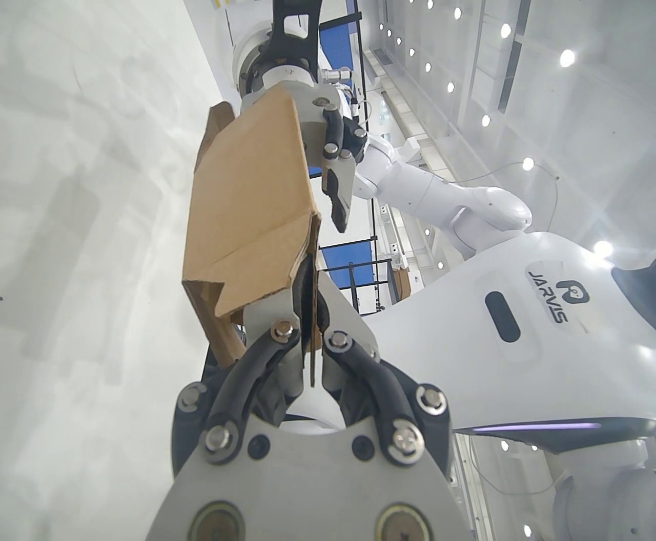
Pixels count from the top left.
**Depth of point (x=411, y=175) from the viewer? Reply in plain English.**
The image puts point (x=411, y=175) at a depth of 0.45 meters.

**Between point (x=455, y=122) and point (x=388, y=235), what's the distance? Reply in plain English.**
Point (x=455, y=122) and point (x=388, y=235) sit about 2.75 meters from each other.

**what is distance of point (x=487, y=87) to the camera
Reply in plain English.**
Measured from the camera, point (x=487, y=87) is 3.98 meters away.

